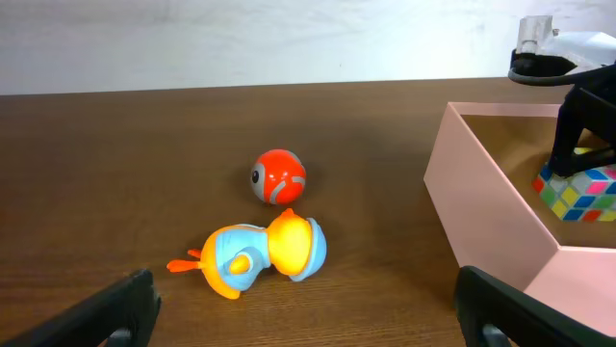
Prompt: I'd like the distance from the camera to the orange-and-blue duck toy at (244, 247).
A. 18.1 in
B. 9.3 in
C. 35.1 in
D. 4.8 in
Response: B

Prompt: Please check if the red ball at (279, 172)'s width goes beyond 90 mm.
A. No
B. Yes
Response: A

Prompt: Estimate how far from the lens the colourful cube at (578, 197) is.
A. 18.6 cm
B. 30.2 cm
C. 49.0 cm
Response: B

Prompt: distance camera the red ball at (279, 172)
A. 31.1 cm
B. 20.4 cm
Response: A

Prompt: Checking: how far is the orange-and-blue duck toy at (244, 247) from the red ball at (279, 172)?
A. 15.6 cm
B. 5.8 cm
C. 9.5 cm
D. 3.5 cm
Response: C

